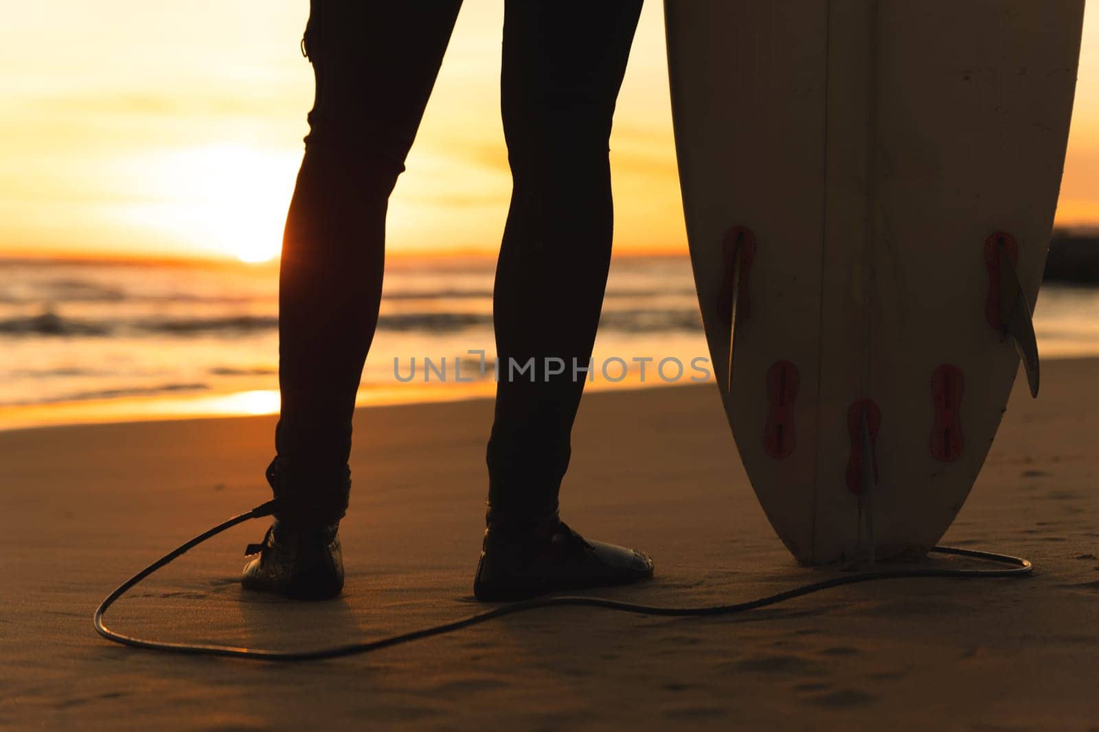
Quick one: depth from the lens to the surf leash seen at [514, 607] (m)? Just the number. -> 2.34
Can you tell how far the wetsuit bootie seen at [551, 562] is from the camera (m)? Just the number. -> 2.45
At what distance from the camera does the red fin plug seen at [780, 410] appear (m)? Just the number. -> 2.65
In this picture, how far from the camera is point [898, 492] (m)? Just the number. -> 2.62
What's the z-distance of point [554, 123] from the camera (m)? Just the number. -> 2.40
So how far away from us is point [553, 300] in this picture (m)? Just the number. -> 2.41
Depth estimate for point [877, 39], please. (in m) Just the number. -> 2.63
